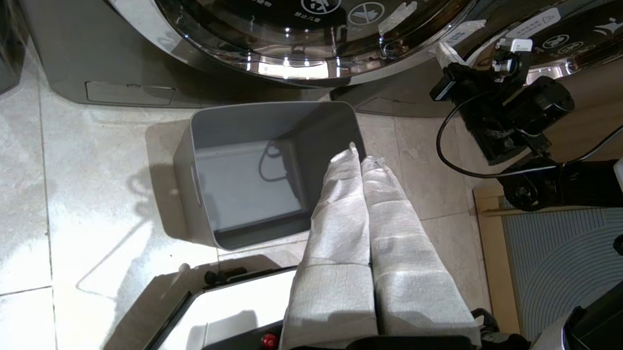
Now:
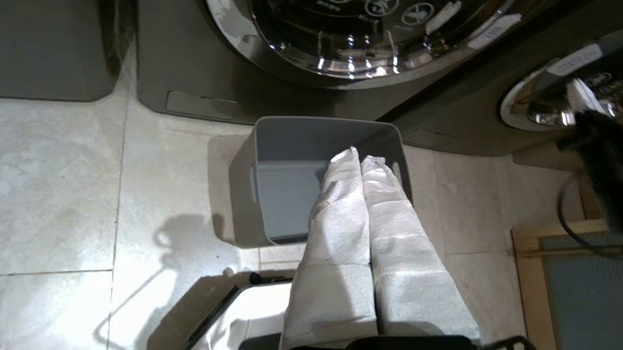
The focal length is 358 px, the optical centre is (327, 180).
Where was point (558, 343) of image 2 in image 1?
[516, 296]
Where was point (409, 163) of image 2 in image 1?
[367, 134]
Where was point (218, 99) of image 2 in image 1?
[148, 85]
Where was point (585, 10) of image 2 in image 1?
out of view
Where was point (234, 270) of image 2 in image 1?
[190, 265]
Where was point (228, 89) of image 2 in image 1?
[156, 76]
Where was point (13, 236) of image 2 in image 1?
out of view
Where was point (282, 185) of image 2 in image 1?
[234, 170]
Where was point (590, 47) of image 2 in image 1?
[549, 11]
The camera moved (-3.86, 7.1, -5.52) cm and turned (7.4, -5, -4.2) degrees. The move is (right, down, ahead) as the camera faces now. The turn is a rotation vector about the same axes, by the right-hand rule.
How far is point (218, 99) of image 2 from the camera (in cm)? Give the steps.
In image 1: (148, 85)
Lens distortion: small
Without the rotation = (148, 85) rotated by (-7.4, 5, 4.2) degrees = (195, 125)
Disparity in y = 125 - 99 = 26 px
Pixels from centre = 125 - 180 = -55 px
Depth = (focal length · move down - pixels from centre · move ahead) / disparity = (358 · 7.1 - (-55) · (-5.52)) / 26 = (2541.8 - 303.6) / 26 = 2238.2 / 26 = 86.1 cm
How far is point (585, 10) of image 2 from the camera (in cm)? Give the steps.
In image 1: out of view, so can't triangulate
Estimated depth ≈ 63.2 cm
